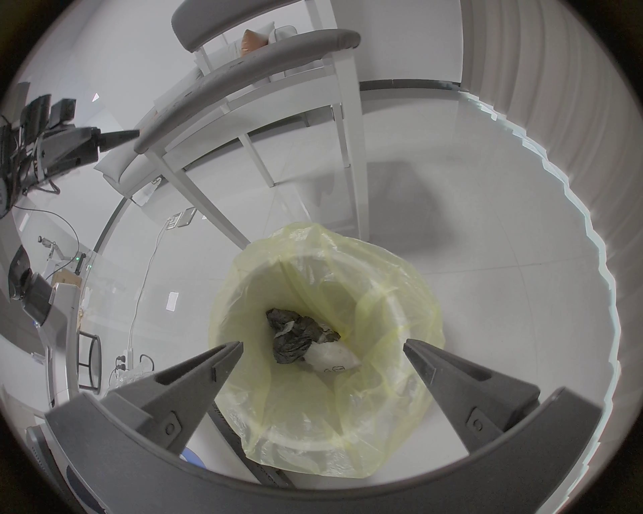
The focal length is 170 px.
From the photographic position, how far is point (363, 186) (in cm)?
31.5

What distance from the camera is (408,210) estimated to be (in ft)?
1.606

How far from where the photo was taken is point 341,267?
7.46 inches

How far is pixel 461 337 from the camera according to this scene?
304 millimetres

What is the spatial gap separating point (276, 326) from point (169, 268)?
0.758m

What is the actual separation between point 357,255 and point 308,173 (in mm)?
636

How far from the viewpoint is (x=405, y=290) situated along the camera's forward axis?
0.158m

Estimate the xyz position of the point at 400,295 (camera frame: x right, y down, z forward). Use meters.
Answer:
(0.077, 0.037, 0.158)

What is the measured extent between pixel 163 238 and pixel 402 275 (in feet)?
3.998

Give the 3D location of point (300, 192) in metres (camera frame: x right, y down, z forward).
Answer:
(-0.082, -0.250, 0.648)

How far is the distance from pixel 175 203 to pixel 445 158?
159.7 centimetres

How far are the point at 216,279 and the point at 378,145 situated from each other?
87.1 cm

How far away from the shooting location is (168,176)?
238mm

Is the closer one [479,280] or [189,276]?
[479,280]

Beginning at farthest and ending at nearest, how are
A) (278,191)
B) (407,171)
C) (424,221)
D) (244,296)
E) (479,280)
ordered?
1. (278,191)
2. (407,171)
3. (424,221)
4. (479,280)
5. (244,296)

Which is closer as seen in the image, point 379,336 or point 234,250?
point 379,336

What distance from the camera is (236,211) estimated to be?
701 mm

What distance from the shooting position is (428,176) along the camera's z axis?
0.538m

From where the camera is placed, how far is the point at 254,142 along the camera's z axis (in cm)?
107.7

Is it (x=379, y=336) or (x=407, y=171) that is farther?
(x=407, y=171)

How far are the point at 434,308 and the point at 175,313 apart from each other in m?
0.795

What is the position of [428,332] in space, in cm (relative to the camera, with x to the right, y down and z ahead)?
(10.2, 7.2, 14.2)

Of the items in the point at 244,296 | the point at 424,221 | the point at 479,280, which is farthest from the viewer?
the point at 424,221
